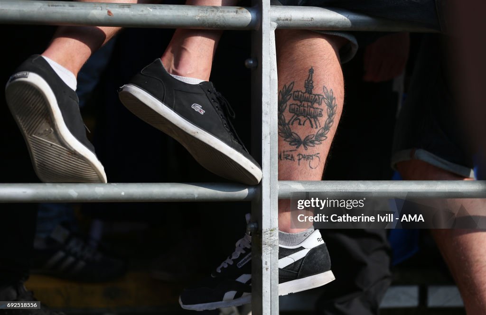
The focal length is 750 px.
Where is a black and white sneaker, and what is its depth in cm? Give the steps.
Pixel: (238, 275)
Endpoints: (179, 298), (327, 256)
Span in pixels = sqrt((327 - 179)^2 + (298 - 256)^2) = 154 px
True span: about 27.8 cm
Distance from the camera = focal length * true span / span in pixels = 750 * 27.8 / 154 = 135.4 cm
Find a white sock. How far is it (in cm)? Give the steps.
Pixel: (63, 73)
Endpoints: (42, 56), (76, 85)
Span in pixels = sqrt((76 - 42)^2 + (85 - 56)^2) = 45 px
True span: about 7.4 cm
Distance from the camera = focal length * true span / span in pixels = 750 * 7.4 / 45 = 123.3 cm
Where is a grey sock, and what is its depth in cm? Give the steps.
Pixel: (294, 237)
Endpoints: (278, 241), (313, 231)
Span in pixels = sqrt((313 - 278)^2 + (241 - 231)^2) = 36 px
True span: about 6.4 cm
Distance from the camera = focal length * true span / span in pixels = 750 * 6.4 / 36 = 133.3 cm
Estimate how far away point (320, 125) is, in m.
1.321
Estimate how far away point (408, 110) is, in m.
1.585
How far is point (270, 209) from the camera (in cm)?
120.7
